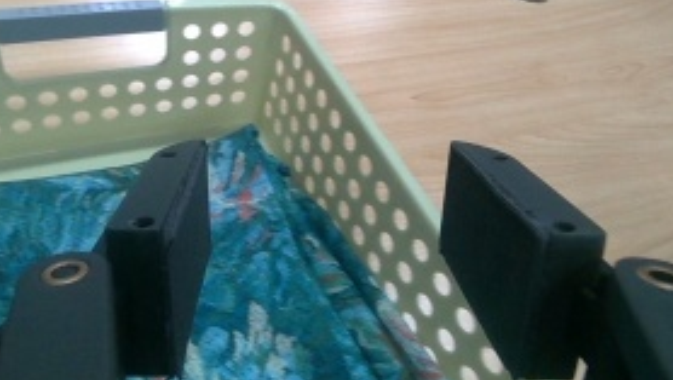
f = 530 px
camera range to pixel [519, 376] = 0.084 m.
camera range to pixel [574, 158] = 0.382 m.
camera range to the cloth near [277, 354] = 0.212 m.
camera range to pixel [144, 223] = 0.075 m.
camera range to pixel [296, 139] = 0.280 m.
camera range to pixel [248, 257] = 0.226 m.
